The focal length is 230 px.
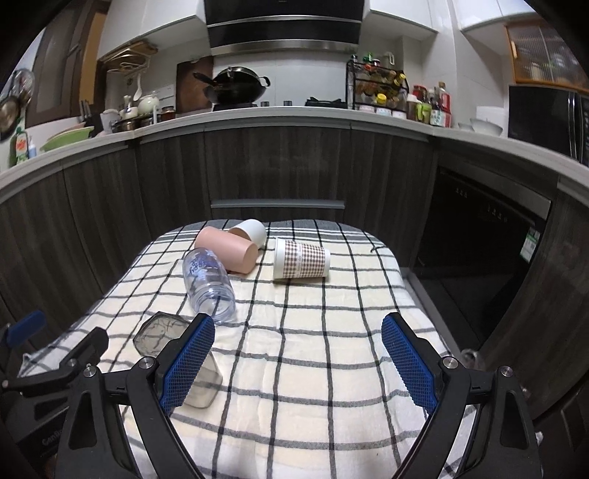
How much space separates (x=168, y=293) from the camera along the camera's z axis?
0.340 m

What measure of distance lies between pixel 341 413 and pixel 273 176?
2.774ft

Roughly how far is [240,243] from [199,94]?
131.5cm

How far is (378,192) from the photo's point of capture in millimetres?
896

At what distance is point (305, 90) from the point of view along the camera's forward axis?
112.0 cm

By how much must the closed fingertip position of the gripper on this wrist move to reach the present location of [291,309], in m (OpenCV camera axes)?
(-0.011, 0.046, 0.201)

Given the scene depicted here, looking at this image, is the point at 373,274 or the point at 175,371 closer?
the point at 175,371

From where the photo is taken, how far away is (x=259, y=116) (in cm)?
72.8

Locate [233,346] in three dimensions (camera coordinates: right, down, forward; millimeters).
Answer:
(-82, 118, 262)

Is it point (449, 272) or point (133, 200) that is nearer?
point (449, 272)

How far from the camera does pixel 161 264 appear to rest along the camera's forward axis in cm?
41.8

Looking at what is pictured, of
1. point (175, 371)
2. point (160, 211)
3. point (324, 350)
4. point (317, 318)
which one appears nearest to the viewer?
point (175, 371)

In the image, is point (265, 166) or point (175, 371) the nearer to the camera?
point (175, 371)

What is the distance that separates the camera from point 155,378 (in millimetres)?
60

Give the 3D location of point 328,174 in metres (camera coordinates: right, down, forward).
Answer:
(0.121, -0.314, 0.867)

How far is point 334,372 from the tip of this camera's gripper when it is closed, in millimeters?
153

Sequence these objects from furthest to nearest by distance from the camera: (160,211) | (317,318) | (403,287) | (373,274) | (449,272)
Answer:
(160,211) → (449,272) → (373,274) → (403,287) → (317,318)

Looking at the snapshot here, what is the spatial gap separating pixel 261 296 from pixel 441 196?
2.719 ft

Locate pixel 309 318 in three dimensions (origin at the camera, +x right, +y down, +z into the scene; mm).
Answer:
(17, 93, 314)

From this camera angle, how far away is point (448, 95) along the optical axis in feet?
2.184

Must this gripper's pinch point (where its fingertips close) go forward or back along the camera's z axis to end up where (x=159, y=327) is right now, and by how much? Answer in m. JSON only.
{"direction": "forward", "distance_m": 0.039}

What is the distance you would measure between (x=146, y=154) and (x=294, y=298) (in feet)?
3.167

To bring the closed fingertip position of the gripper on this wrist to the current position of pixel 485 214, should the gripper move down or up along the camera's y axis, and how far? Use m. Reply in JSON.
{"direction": "up", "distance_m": 0.157}

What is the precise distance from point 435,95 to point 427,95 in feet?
0.542

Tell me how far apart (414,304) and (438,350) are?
0.101 metres

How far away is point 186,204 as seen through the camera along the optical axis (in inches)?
36.53

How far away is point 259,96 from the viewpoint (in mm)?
944
